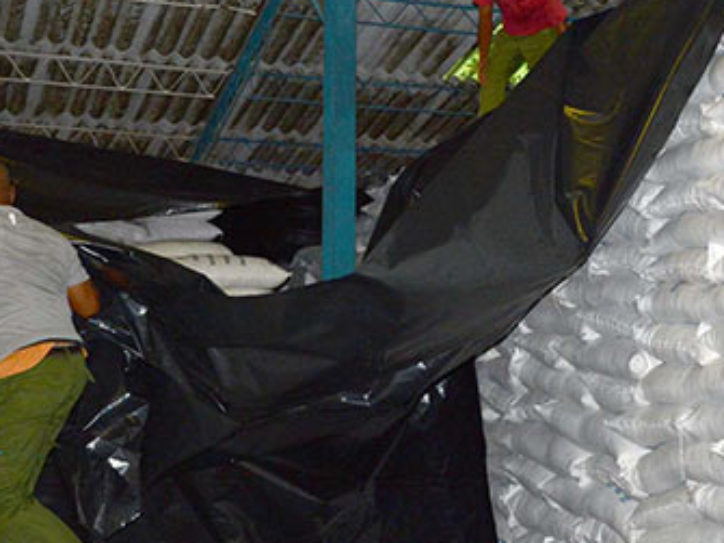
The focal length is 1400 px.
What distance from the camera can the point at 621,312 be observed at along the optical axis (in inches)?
174

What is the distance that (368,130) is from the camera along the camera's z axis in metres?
11.3

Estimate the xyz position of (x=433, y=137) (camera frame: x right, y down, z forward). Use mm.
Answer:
(584, -1098, 11467)

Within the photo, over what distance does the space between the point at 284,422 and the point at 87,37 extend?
5721mm

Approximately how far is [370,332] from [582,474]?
2.94ft

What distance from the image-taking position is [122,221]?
5844 mm

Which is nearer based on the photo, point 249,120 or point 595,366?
point 595,366

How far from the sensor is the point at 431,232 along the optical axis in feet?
14.2

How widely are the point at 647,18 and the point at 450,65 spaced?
19.4 ft

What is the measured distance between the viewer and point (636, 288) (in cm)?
433

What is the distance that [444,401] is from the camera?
16.4ft

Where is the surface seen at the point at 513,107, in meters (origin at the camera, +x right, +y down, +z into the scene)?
(0.48, -0.52, 4.45)

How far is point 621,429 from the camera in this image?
170 inches

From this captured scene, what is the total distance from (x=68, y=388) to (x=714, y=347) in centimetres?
183

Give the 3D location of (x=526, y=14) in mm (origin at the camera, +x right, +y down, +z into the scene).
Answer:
(761, -1194, 6437)

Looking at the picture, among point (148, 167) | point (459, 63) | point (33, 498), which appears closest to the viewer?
point (33, 498)

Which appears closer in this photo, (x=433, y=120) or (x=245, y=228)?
(x=245, y=228)

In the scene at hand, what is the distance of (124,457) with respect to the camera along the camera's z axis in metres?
4.47

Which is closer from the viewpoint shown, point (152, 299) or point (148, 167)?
point (152, 299)

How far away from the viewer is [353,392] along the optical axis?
4308mm

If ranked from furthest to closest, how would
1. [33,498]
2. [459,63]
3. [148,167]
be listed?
[459,63]
[148,167]
[33,498]

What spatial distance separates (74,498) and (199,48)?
5.64 metres

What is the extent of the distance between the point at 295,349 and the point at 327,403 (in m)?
0.20
